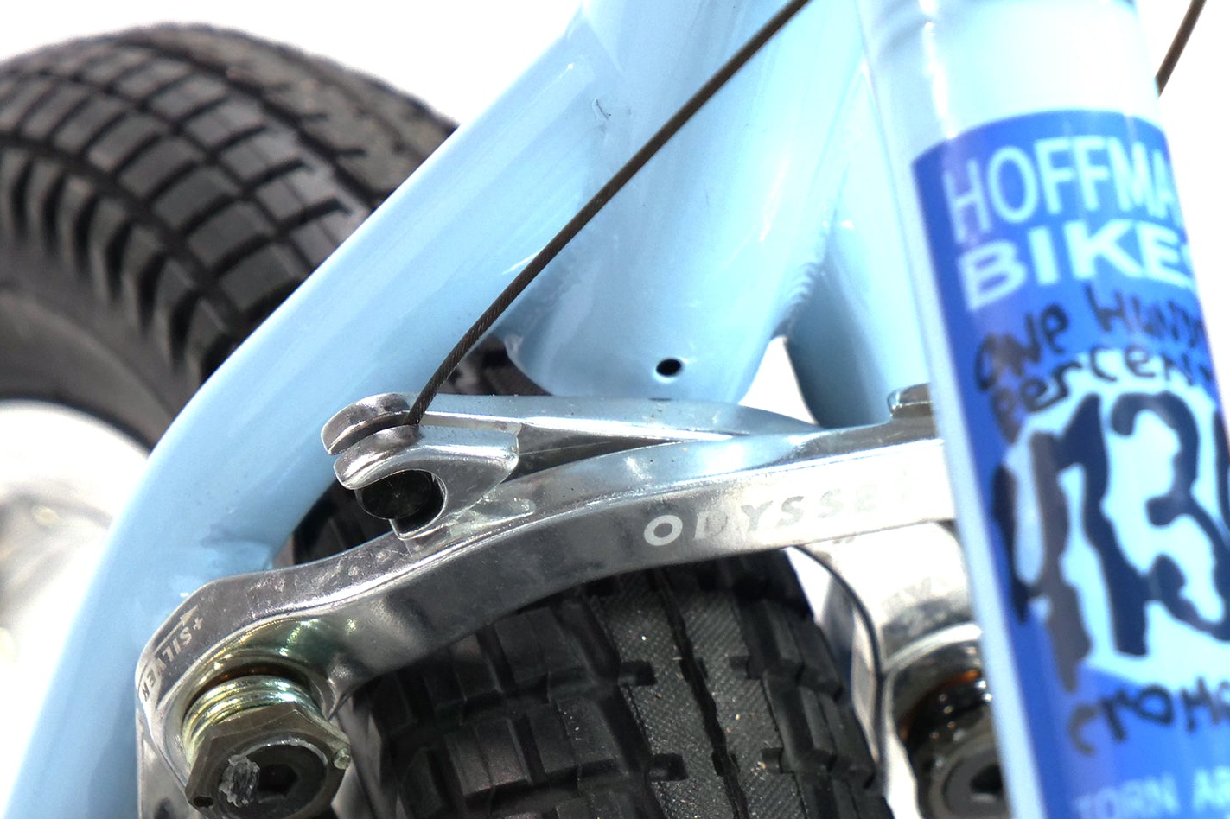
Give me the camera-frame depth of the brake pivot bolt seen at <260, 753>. approximately 0.408 meters
